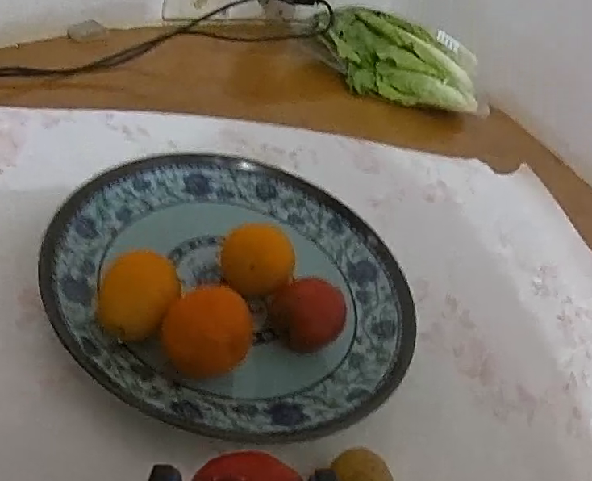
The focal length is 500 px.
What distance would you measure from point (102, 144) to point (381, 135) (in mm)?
248

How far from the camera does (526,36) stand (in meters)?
0.62

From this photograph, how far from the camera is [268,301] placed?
0.22 meters

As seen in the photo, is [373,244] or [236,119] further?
[236,119]

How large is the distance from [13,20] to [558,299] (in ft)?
1.73

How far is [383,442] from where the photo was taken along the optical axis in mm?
198

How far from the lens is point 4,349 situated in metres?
0.17

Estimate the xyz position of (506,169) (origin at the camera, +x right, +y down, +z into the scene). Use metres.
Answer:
(0.230, -0.087, 0.505)

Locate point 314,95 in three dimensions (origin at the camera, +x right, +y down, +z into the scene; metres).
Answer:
(0.020, -0.141, 0.465)

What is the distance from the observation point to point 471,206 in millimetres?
389

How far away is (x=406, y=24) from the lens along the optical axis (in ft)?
1.77

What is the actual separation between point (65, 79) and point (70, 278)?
24.7cm

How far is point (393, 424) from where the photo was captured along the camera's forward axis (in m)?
0.21

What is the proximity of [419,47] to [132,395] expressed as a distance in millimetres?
496

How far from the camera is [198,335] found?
6.64 inches

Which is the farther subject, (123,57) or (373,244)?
(123,57)

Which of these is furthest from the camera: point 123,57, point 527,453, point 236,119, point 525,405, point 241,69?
point 241,69

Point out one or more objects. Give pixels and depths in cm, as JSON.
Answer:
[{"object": "red apple", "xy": [307, 313], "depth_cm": 19.8}, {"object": "blue-patterned plate", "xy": [340, 403], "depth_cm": 19.1}]
